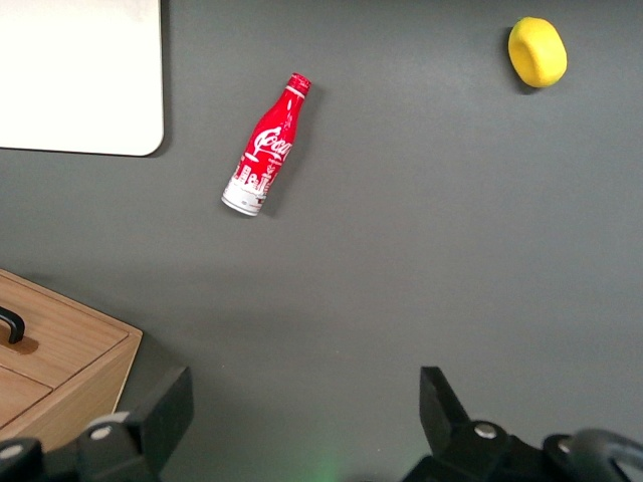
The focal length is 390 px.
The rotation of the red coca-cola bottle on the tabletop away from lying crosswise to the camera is 61 degrees.
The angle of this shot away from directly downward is 11 degrees.
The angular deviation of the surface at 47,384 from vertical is 3 degrees.
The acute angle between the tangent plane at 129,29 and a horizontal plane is 2 degrees.
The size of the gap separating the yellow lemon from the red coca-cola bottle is 251 mm.
